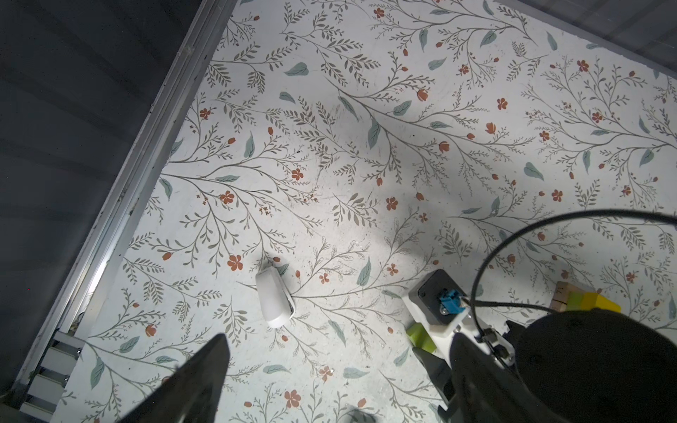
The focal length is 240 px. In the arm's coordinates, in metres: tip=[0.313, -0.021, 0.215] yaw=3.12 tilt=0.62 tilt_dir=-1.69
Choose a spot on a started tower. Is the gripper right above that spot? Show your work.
Started tower: pixel (582, 302)
Where the gripper would land: (325, 281)
Error right in the image ~ 0.309 m
Error up in the image ~ -0.023 m
Image right, in the arm's axes = (cos(yaw), sin(yaw)) = (cos(3.12), sin(3.12)) = (-1.000, 0.022)
Image up, in the arm's axes = (-sin(yaw), cos(yaw)) = (-0.022, -1.000)
Move = error right * image right + error up * image up = 0.309 * (-1.000, 0.022) + (-0.023) * (-0.022, -1.000) = (-0.308, 0.030) m
Target = tip + move = (0.313, -0.021) + (-0.308, 0.030) = (0.005, 0.009) m
Length of the move = sqrt((-0.308)**2 + 0.030**2) = 0.309 m
Lined up (within 0.02 m)? 0.309 >= 0.02, so no
